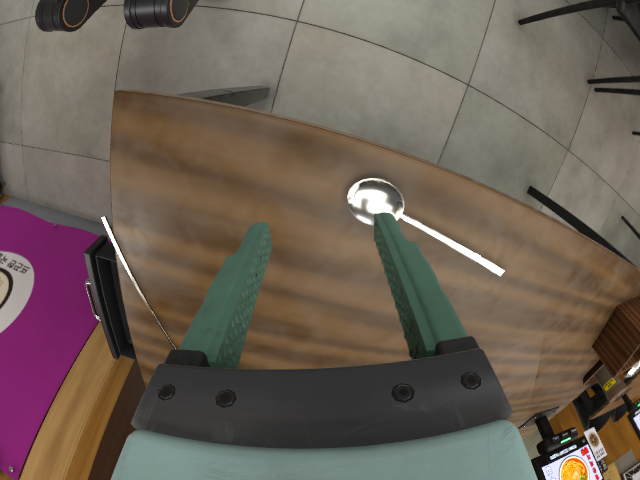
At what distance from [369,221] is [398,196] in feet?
0.11

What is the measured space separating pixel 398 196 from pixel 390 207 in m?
0.01

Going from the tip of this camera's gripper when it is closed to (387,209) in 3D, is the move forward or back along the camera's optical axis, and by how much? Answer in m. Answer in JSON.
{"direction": "forward", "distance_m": 0.084}

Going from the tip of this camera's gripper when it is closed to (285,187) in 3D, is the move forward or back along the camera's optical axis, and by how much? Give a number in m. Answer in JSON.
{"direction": "forward", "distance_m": 0.074}

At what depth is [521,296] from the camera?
0.32 meters

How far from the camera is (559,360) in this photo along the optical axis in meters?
0.43

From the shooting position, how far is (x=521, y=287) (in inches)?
12.29

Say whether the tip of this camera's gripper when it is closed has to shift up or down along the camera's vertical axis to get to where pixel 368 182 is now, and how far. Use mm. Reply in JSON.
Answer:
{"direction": "up", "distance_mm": 42}

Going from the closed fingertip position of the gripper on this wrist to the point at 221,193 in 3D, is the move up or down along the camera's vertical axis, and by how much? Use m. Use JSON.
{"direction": "up", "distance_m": 0.035}

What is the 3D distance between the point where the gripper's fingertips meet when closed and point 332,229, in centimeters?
9.6

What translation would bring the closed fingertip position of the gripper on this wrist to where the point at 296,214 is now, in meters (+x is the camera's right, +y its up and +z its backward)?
(-0.022, 0.017, -0.087)

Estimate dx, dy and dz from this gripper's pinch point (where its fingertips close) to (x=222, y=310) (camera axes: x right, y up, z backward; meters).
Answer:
(-0.035, -0.030, 0.072)

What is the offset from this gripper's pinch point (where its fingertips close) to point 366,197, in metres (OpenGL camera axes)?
(0.039, 0.031, -0.078)

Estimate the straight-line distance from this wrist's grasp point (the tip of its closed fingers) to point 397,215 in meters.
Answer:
0.11

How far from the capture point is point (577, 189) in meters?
1.01

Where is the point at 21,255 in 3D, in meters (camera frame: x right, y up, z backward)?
(-1.136, -0.059, -0.705)

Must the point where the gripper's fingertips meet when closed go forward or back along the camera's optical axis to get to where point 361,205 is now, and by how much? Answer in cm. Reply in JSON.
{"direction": "forward", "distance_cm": 8.1}

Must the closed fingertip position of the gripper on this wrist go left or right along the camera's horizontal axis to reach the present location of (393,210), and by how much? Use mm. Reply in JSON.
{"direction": "right", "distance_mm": 63}

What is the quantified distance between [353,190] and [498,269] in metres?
0.19

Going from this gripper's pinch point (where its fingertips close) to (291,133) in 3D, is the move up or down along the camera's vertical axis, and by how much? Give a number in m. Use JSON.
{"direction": "up", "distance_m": 0.078}
